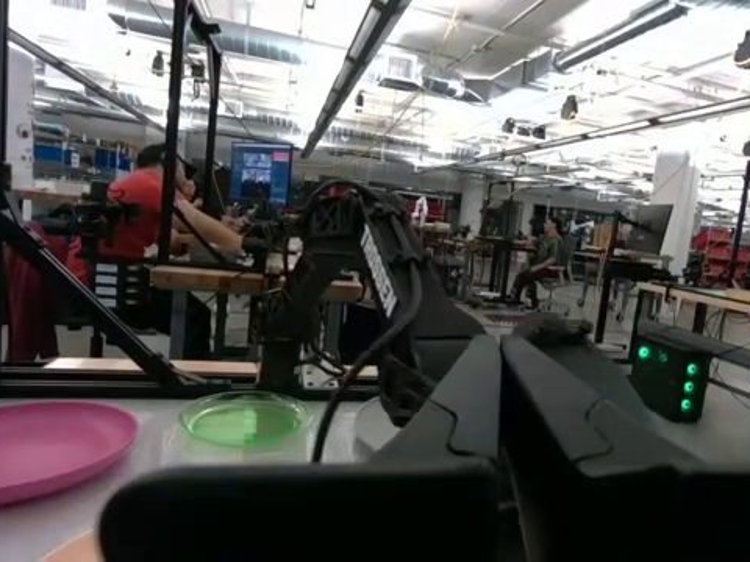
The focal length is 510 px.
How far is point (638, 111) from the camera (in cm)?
556.7
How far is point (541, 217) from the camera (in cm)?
571.2
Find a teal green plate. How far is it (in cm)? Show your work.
Location: (233, 419)
Edge pixels: (180, 419), (310, 419)
Apparent span = 310 - 180 = 130 px
Real span ≈ 15.6 cm
Depth = focal length * real span / apparent span = 510 * 15.6 / 130 = 61.2 cm
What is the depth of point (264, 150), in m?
3.494
